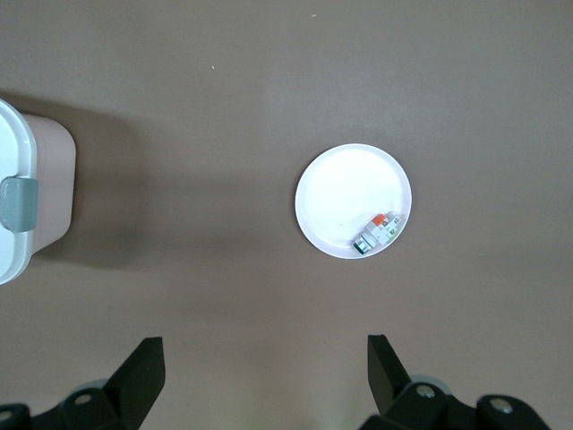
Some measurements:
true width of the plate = 19 centimeters
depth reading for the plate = 55 centimeters
